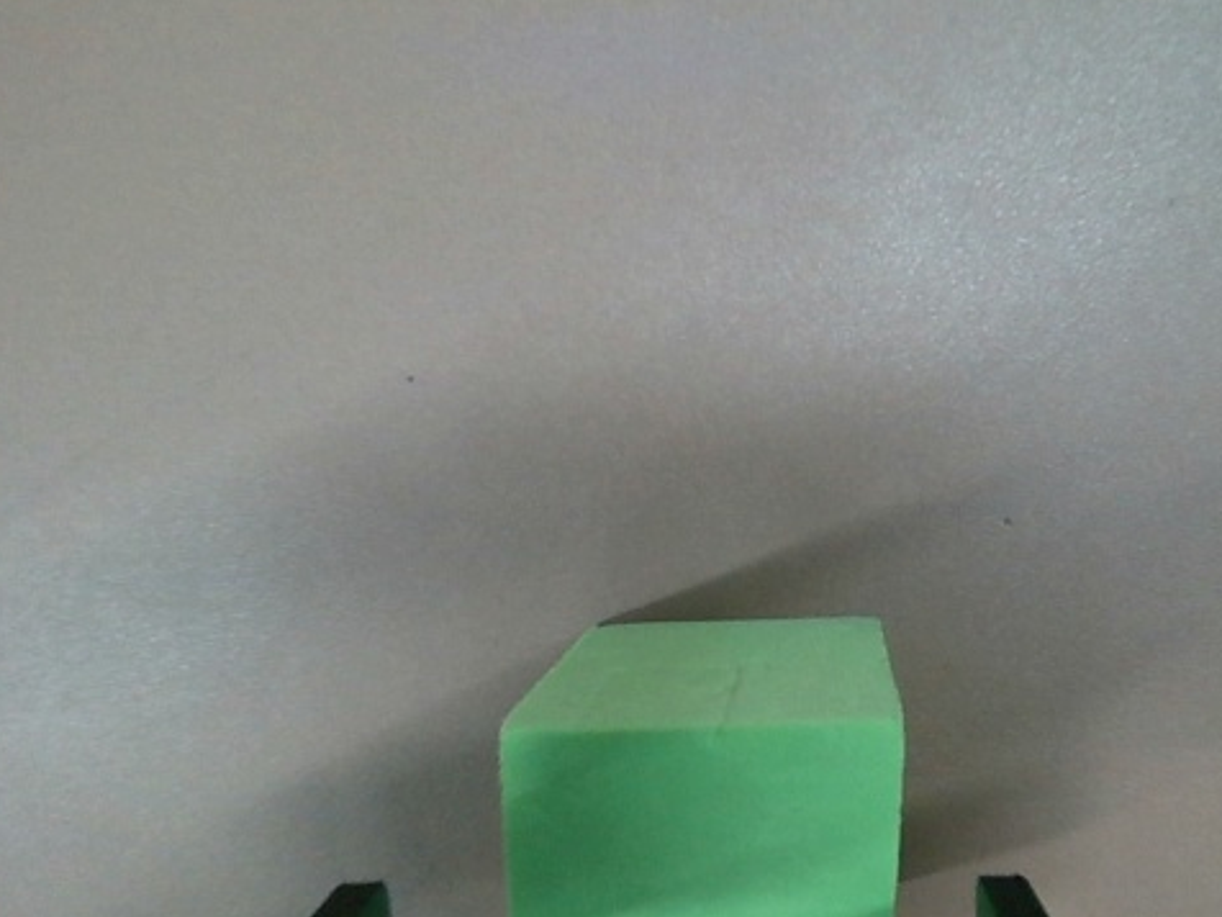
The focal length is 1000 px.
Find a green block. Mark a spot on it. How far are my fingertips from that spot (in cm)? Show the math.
Where the fingertips would meet: pixel (687, 892), depth ≈ 16.4 cm
Green block: pixel (699, 771), depth ≈ 14.4 cm
Forward = object depth - fingertip depth = 14.4 - 16.4 = -2.0 cm
Right of the fingertips ≈ 0.3 cm
Down from the fingertips ≈ -2.5 cm
Total distance = √(forward² + right² + down²) = √((-2.0)² + 0.3² + (-2.5)²) = 3.2 cm
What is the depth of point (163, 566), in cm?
20.6
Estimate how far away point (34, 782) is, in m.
0.22
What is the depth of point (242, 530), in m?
0.20
